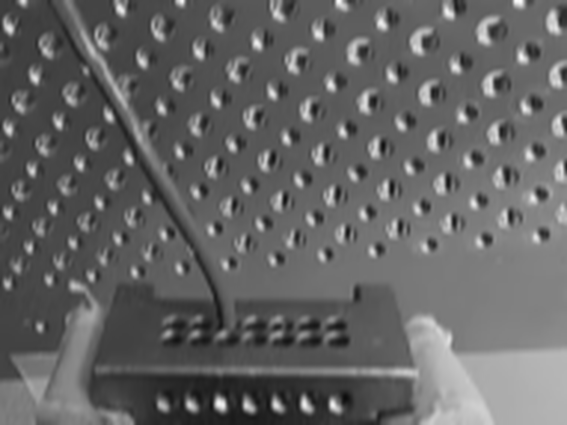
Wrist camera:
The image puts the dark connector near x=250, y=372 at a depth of 4 in.
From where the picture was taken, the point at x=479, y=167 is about 12 in away.
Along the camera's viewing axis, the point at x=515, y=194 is 13 in out.
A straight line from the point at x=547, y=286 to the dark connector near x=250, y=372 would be 11 in long.
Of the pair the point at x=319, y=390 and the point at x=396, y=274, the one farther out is the point at x=396, y=274.
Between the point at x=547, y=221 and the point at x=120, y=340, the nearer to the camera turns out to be the point at x=120, y=340.
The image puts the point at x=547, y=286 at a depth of 14 in.
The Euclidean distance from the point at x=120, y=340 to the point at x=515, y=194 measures 9 in.
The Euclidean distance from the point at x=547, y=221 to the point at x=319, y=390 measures 9 in.
